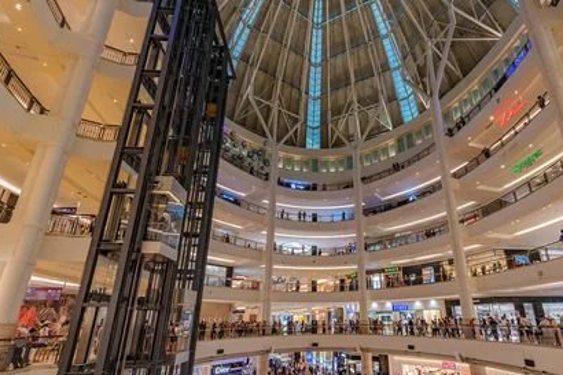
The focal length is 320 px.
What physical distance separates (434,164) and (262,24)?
20.9 meters

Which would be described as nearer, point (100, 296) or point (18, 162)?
point (100, 296)

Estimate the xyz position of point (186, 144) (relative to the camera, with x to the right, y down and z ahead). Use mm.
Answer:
(-3464, -1507, 12938)

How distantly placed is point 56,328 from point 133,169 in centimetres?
900

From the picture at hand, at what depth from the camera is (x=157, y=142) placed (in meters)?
11.7

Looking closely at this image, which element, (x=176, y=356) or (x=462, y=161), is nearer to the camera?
(x=176, y=356)

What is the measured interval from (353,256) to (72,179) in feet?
68.7

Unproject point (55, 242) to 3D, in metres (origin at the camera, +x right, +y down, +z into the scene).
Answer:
(-8.18, 2.17, 12.95)

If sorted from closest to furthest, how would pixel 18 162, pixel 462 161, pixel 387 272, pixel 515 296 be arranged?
1. pixel 18 162
2. pixel 515 296
3. pixel 462 161
4. pixel 387 272

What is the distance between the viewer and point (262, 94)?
35.1 meters

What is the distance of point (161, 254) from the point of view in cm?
1018

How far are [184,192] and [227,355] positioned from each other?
1283 centimetres

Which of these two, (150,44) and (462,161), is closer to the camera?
(150,44)

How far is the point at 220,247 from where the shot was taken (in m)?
25.2

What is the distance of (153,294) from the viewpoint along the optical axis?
11554 mm

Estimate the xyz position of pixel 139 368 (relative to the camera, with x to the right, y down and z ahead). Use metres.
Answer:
(-4.31, 5.69, 10.01)

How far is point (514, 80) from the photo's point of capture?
57.3 feet

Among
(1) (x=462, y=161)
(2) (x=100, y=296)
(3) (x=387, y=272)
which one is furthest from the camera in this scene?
(3) (x=387, y=272)

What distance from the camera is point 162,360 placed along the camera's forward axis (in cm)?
1028

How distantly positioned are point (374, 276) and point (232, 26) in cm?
2737

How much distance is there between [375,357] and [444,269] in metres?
9.70

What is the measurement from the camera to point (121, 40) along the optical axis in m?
20.2

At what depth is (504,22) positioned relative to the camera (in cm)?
2304
